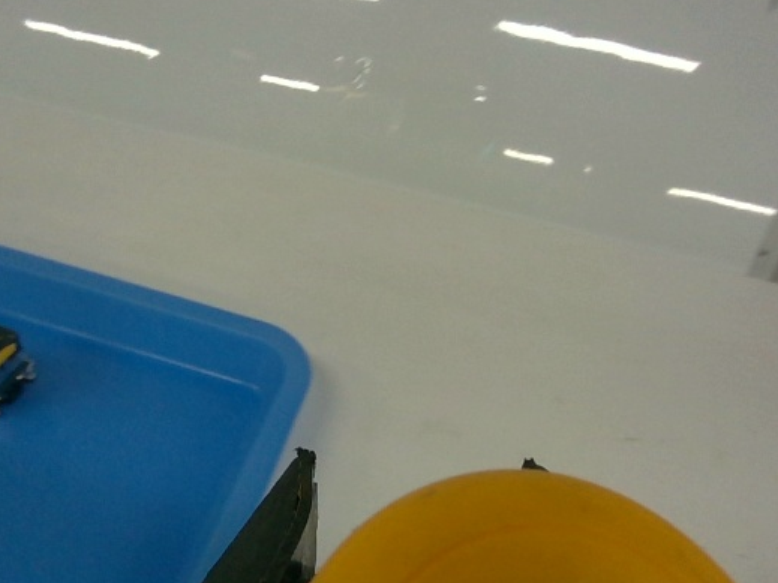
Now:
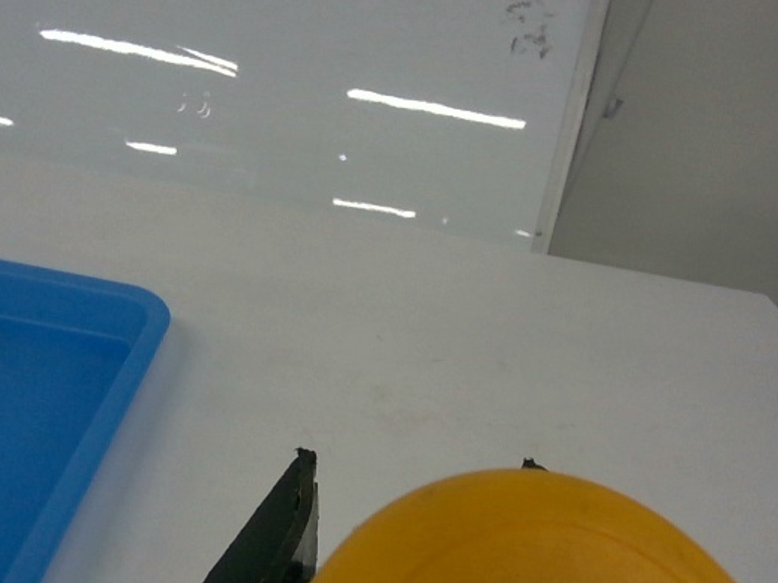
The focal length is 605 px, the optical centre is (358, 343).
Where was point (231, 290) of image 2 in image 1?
[379, 317]
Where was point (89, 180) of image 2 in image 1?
[225, 160]
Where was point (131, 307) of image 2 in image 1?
[265, 351]
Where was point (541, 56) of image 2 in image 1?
out of view
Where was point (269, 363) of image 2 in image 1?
[422, 427]
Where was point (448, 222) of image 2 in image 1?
[643, 228]
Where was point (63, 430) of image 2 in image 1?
[181, 513]
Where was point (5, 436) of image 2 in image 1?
[116, 516]
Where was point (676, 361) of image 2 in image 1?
out of view
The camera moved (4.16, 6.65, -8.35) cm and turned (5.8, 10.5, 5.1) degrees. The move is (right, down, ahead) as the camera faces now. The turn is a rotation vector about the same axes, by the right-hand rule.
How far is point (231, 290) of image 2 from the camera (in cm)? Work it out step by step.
Same point in image 1: (379, 317)
Lens distortion: small
Corrected for the turn = (379, 317) rotated by (-5.8, -10.5, -5.1) degrees = (268, 382)
Disparity in y = 382 - 290 = 92 px
Pixels from centre = 382 - 343 = 39 px
Depth = (focal length * move down - pixels from centre * move ahead) / disparity = (605 * 6.65 - 39 * (-8.35)) / 92 = (4023.25 - (-325.65)) / 92 = 4348.9 / 92 = 47.3 cm
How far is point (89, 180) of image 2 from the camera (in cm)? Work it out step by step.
Same point in image 1: (225, 160)
Lens distortion: small
Corrected for the turn = (225, 160) rotated by (-5.8, -10.5, -5.1) degrees = (93, 234)
Disparity in y = 234 - 180 = 54 px
Pixels from centre = 234 - 343 = -109 px
Depth = (focal length * move down - pixels from centre * move ahead) / disparity = (605 * 6.65 - (-109) * (-8.35)) / 54 = (4023.25 - 910.15) / 54 = 3113.1 / 54 = 57.6 cm
